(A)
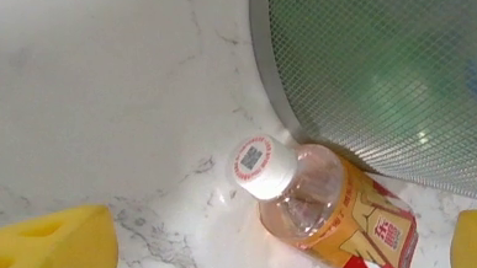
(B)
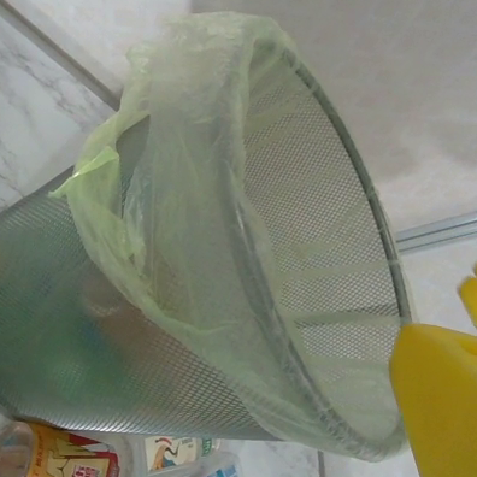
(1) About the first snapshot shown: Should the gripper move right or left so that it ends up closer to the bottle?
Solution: right
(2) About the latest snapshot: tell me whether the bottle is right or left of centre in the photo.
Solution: left
